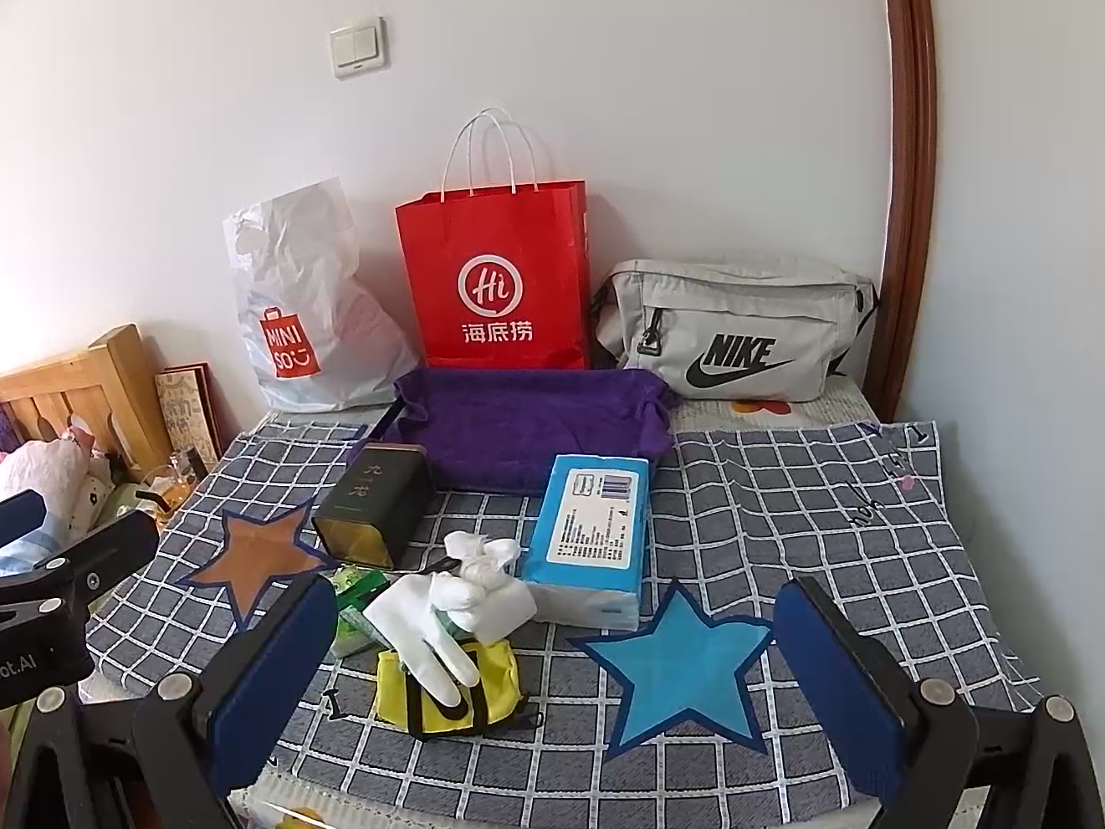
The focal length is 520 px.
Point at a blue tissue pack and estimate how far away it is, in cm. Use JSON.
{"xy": [580, 572], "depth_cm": 37.8}
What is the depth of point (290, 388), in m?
0.677
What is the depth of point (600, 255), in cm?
72.4
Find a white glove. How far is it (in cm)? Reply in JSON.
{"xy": [403, 614], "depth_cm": 35.9}
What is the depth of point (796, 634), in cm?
9.6
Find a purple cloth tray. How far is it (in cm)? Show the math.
Location: (492, 429)
Opposite edges: (371, 431), (669, 432)
Apparent size = √((669 - 371)² + (432 - 431)²) = 298 px
Physical size ≈ 35.9 cm
Distance from the camera = focal length × physical size / apparent size = 520 × 35.9 / 298 = 62.6 cm
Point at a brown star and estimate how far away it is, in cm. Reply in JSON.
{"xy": [259, 554], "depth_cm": 47.6}
